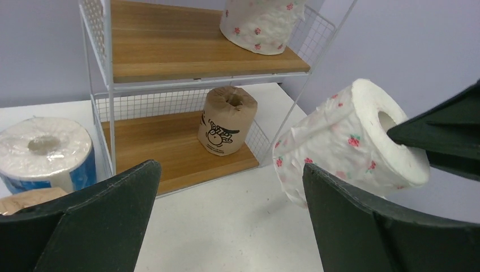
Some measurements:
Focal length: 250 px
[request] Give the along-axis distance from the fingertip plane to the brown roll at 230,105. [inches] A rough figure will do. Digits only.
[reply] 10
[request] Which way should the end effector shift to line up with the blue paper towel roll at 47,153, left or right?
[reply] left
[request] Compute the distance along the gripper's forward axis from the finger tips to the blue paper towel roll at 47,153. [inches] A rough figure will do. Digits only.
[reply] 4
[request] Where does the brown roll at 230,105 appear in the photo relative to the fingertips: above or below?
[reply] above
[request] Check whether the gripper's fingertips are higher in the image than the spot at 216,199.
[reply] yes
